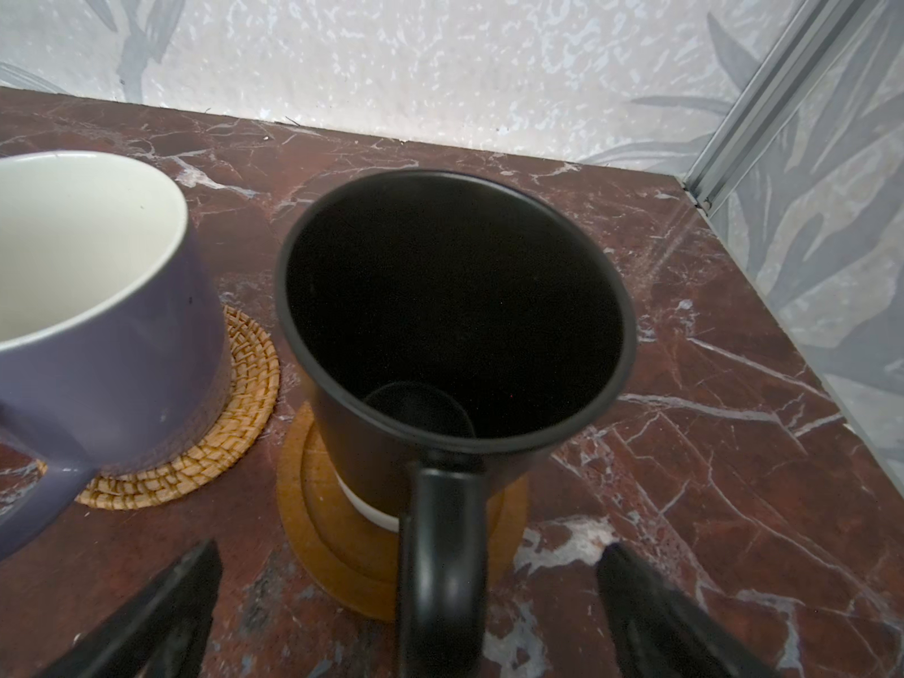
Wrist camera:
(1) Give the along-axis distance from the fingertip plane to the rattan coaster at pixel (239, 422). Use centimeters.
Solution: 8.3
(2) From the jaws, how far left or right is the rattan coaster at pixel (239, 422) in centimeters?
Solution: left: 7.4
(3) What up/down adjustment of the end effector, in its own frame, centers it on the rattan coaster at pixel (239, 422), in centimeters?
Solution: down: 2.5
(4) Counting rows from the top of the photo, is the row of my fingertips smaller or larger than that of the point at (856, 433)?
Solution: larger
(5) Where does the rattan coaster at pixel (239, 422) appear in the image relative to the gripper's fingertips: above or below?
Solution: above
